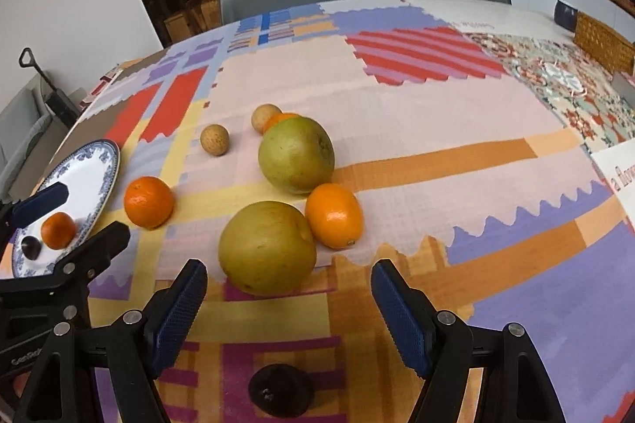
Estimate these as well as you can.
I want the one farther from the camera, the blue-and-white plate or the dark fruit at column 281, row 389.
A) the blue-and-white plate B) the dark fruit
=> A
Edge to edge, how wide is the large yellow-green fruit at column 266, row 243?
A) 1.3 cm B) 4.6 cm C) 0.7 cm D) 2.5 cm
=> B
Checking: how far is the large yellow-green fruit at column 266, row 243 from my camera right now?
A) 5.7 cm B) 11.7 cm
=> B
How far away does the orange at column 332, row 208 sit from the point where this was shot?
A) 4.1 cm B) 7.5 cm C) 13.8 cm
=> C
